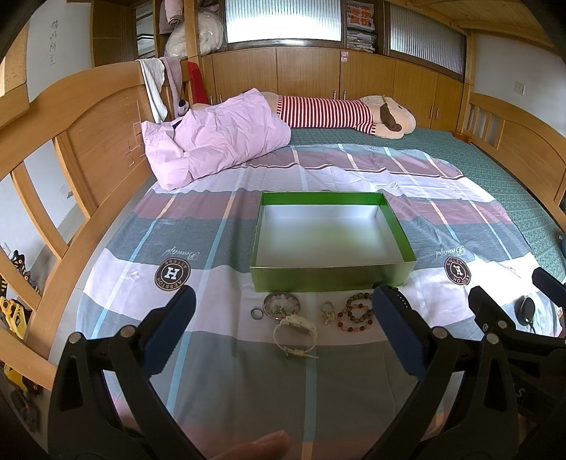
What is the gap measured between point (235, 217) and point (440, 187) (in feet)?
2.270

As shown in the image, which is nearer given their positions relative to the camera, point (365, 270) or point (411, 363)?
point (411, 363)

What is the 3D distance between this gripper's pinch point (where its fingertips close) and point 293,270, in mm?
193

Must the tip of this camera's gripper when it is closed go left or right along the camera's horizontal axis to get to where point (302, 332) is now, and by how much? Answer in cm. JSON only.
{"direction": "right", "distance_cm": 3.2}

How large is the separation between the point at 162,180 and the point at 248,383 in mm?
610

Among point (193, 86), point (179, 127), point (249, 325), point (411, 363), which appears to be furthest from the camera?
point (193, 86)

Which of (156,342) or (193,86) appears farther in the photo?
(193,86)

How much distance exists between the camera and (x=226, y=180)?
660 mm

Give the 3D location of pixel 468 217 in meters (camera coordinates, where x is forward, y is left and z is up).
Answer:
(0.489, -0.578, 0.023)

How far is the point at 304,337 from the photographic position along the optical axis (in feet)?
0.985

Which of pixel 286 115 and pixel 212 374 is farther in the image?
pixel 286 115

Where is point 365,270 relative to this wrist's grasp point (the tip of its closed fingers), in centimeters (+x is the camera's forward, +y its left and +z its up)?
(18.8, -13.0, -3.7)

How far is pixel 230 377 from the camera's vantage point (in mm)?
248

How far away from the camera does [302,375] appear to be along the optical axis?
25.2cm

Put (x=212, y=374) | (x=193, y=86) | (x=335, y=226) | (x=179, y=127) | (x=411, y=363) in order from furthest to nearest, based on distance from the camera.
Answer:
(x=193, y=86) → (x=179, y=127) → (x=335, y=226) → (x=212, y=374) → (x=411, y=363)

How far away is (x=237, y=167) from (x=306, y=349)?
61.2cm

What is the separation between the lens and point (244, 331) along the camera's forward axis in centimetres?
30.9

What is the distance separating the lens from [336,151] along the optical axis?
0.812 m

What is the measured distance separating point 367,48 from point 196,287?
5.692ft

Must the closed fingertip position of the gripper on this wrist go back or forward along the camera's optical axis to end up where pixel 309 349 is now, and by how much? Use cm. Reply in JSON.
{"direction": "forward", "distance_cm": 15.3}

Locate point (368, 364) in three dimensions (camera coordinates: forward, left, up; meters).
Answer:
(0.255, -0.128, -0.208)

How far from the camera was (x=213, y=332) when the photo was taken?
29.7cm

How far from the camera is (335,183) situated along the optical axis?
0.625 metres

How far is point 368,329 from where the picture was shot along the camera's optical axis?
30.1cm

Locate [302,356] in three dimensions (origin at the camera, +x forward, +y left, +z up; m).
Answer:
(0.276, -0.030, -0.194)

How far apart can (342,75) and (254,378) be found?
1458 millimetres

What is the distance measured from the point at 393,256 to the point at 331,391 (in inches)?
11.10
